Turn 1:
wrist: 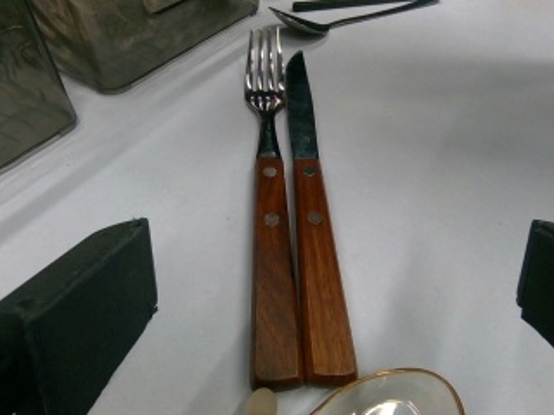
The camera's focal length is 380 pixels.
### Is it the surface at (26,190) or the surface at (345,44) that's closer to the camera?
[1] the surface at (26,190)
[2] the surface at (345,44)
1

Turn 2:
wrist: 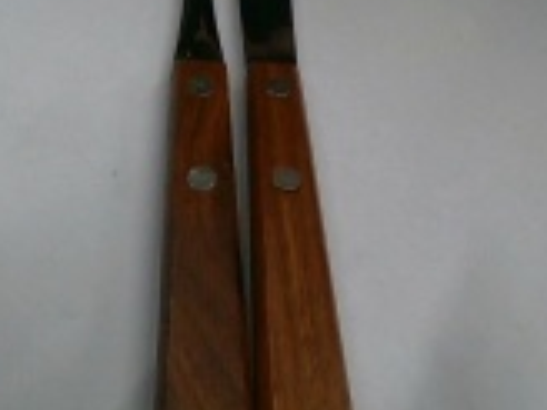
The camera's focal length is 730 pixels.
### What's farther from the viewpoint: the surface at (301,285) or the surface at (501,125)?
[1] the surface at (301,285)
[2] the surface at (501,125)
2

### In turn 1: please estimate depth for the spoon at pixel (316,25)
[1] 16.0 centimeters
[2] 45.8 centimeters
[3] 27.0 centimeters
3

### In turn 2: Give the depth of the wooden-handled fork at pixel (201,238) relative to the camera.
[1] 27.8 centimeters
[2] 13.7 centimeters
2

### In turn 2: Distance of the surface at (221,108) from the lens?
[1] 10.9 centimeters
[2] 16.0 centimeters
2

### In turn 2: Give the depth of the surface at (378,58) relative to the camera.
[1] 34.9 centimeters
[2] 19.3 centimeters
2

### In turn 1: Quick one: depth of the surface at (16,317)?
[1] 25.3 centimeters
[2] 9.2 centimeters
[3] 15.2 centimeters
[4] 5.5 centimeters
4

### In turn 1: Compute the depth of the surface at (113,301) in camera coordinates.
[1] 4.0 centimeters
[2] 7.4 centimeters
2

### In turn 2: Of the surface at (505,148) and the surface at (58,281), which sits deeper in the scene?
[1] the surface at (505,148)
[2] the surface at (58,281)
1

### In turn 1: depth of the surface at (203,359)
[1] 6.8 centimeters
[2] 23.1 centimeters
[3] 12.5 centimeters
3

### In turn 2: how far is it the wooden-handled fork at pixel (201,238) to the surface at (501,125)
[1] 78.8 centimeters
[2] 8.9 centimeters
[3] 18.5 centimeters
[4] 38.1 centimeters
2

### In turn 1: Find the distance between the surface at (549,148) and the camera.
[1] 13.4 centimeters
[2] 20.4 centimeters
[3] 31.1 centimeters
2

